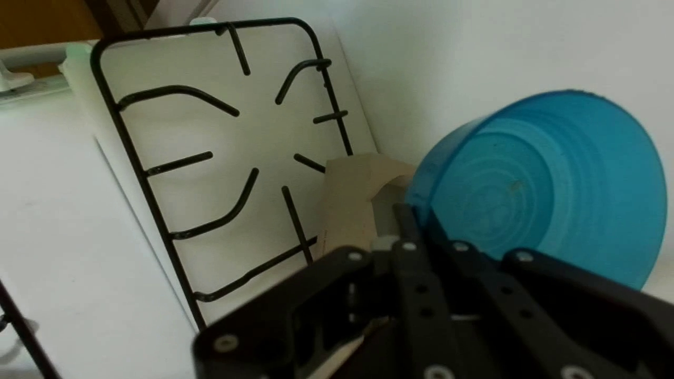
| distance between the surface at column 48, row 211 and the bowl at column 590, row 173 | 37cm |
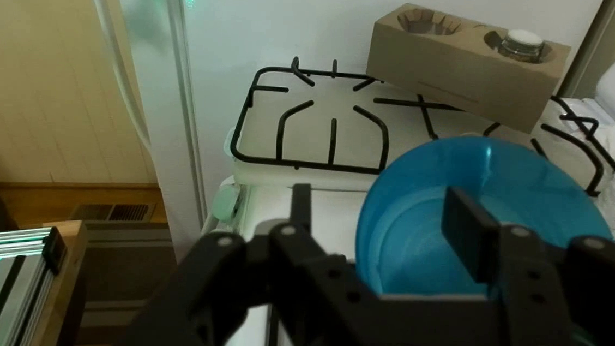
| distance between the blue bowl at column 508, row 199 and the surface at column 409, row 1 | 48cm |
